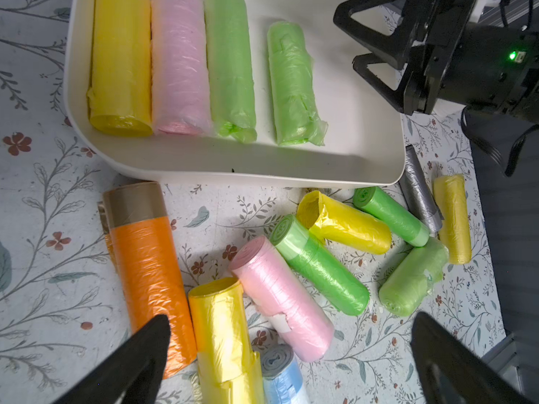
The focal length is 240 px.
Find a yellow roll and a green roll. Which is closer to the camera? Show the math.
Yellow roll: at (121, 53), depth ≈ 20.0 cm
Green roll: at (228, 59), depth ≈ 24.5 cm
Compare the depths: 20.0 < 24.5
Answer: yellow roll
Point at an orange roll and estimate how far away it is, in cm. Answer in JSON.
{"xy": [147, 271], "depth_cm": 19.4}
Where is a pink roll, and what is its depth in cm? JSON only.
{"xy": [180, 56], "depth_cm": 22.0}
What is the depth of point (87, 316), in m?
0.20
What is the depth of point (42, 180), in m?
0.20
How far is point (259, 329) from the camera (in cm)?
27.3
